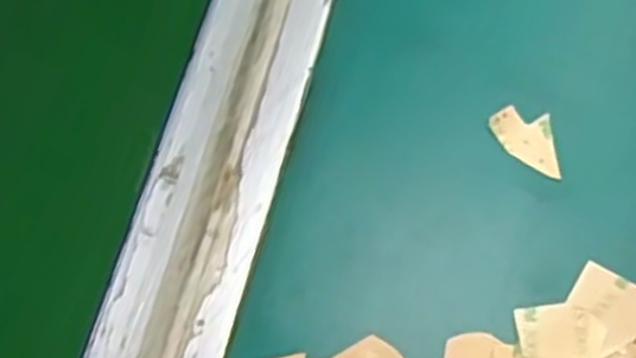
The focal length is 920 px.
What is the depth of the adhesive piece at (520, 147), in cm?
27.5
